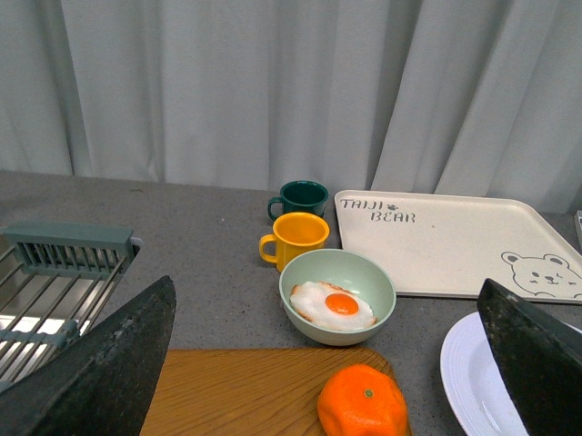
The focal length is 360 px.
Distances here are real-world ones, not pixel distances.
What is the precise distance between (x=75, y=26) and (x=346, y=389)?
641 mm

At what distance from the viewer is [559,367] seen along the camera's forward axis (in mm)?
72

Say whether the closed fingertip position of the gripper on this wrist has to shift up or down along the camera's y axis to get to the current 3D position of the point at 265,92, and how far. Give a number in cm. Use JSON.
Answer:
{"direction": "up", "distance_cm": 23.9}

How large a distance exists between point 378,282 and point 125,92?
1.734 ft

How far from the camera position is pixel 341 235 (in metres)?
0.580

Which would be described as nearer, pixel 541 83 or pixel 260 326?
pixel 260 326

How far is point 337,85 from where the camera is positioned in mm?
595

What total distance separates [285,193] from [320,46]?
238mm

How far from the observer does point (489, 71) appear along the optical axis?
0.557 m

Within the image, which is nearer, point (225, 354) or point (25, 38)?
point (225, 354)

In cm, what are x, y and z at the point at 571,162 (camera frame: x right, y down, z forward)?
(50.7, -11.0, 64.8)

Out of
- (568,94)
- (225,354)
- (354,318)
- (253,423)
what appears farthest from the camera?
(568,94)

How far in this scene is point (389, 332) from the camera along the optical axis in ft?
1.446

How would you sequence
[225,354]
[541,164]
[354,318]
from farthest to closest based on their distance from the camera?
1. [541,164]
2. [354,318]
3. [225,354]

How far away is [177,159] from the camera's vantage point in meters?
0.699

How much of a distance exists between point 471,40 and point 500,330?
60.9 centimetres

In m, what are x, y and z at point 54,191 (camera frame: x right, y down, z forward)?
(-0.453, -0.062, 0.689)

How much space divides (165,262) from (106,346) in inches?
18.94

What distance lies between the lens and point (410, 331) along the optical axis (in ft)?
1.457

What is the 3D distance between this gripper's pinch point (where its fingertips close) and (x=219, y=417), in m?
0.287

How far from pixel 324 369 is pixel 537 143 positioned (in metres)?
0.560

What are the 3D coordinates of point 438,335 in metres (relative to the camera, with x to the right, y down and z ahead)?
(0.182, 0.138, 0.442)

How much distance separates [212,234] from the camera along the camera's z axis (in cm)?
59.1

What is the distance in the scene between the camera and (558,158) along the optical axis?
645mm

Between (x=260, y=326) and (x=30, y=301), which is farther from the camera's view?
(x=30, y=301)

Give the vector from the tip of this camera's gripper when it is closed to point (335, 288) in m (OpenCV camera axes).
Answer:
(0.047, 0.065, 0.365)

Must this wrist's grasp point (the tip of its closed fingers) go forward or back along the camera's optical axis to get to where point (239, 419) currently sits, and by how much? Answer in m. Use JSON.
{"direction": "forward", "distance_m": 0.226}
